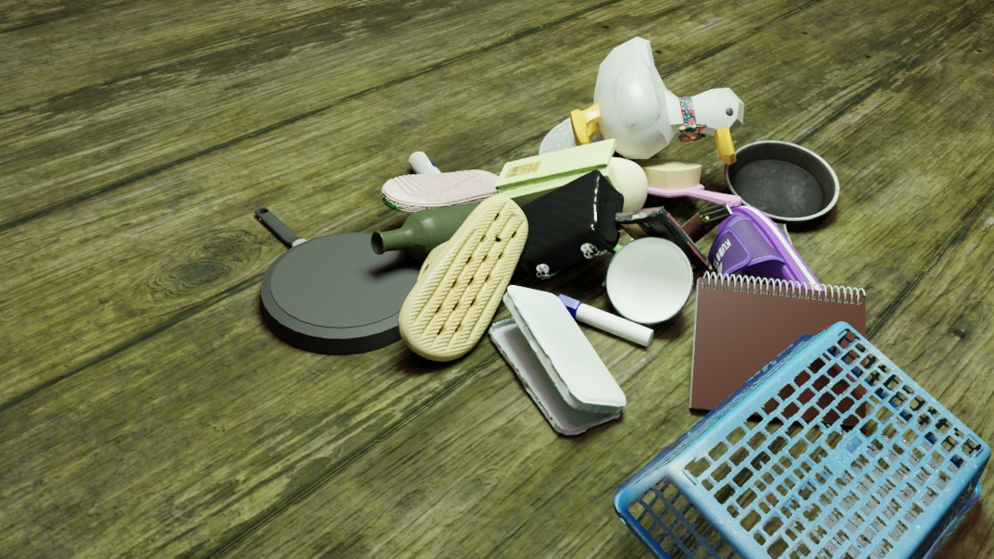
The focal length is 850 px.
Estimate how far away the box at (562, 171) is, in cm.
126.0
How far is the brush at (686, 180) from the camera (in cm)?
132.8
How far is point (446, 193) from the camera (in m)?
1.251
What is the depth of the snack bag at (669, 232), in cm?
116.8
